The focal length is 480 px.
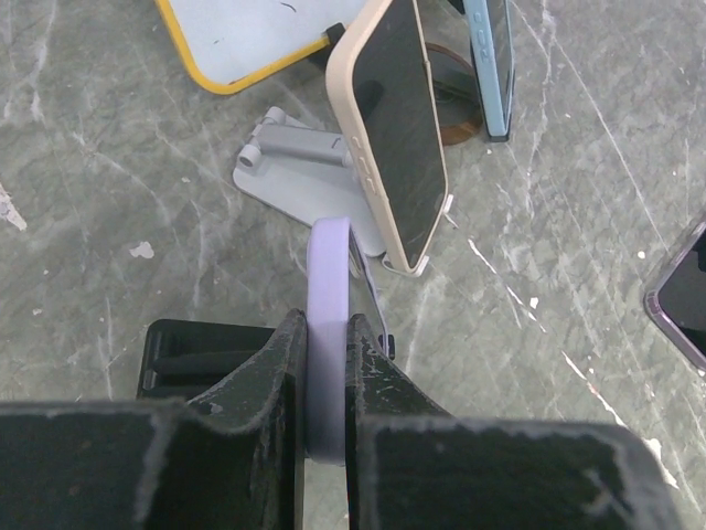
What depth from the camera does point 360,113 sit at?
0.650 ft

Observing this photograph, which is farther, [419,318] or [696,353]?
[696,353]

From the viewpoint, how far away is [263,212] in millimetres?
308

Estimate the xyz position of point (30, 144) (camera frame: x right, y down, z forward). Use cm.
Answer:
(-19.6, -7.3, 28.7)

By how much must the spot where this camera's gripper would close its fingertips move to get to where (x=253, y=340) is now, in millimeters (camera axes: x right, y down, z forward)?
(-51, 25, 122)

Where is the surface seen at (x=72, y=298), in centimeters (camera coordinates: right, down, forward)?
(-15.7, 1.9, 26.4)

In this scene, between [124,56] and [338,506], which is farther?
[124,56]

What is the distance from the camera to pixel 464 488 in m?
0.031

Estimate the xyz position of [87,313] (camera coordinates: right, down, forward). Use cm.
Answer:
(-14.8, 2.7, 26.3)

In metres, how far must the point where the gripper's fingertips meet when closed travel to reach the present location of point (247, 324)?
0.145

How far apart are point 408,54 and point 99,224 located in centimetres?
20.0

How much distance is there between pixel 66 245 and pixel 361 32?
0.204 m

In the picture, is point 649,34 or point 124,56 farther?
point 649,34

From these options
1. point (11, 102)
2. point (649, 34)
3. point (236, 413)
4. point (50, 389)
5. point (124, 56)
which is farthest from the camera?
point (649, 34)

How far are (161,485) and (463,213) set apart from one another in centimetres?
32.9

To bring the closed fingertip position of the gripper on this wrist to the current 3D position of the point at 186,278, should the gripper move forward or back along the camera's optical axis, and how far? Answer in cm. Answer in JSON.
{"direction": "forward", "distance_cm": 13.3}

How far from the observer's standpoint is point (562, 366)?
323 mm

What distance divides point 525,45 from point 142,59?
31.7 cm

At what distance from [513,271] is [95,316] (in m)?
0.270

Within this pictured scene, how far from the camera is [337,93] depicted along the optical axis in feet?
0.621

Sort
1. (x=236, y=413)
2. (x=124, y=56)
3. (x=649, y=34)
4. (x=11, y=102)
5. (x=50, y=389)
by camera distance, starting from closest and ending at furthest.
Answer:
(x=236, y=413) < (x=50, y=389) < (x=11, y=102) < (x=124, y=56) < (x=649, y=34)

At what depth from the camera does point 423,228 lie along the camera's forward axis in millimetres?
296

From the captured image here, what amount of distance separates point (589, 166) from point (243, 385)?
1.263 feet

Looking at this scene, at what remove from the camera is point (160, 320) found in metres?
0.266

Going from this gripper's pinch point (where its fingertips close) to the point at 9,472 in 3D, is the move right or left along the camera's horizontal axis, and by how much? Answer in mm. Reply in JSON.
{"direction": "left", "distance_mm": 17}

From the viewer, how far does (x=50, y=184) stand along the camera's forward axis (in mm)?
282

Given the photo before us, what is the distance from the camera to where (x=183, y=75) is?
0.328m
